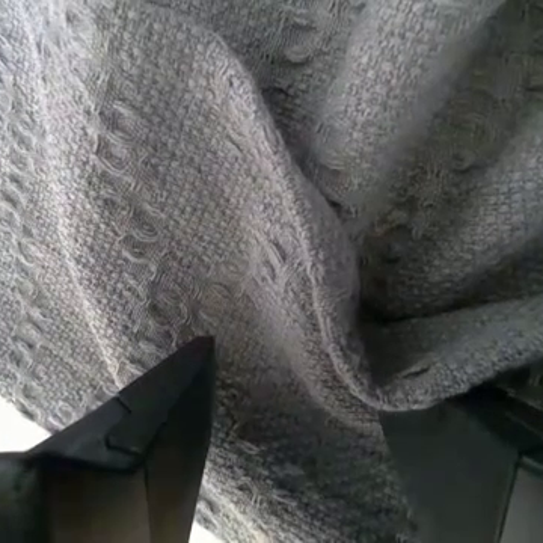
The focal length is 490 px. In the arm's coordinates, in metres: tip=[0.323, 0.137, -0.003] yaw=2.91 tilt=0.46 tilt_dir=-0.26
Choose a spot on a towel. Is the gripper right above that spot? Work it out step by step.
Towel: at (365, 355)
Where the gripper would land: (301, 361)
Offset right in the image: about 0.016 m
Offset up in the image: about 0.010 m
Image right, in the arm's axes = (cos(yaw), sin(yaw)) = (cos(2.91), sin(2.91)) = (-0.973, 0.230)
Image up, in the arm's axes = (-sin(yaw), cos(yaw)) = (-0.230, -0.973)
Move = offset right * image right + offset up * image up = 0.016 * (-0.973, 0.230) + 0.010 * (-0.230, -0.973) = (-0.018, -0.006) m
Target = tip + move = (0.323, 0.137) + (-0.018, -0.006) = (0.305, 0.131) m
Distance to move = sqrt((-0.018)^2 + (-0.006)^2) = 0.019 m
Lined up (within 0.02 m)? 0.019 < 0.02, so yes
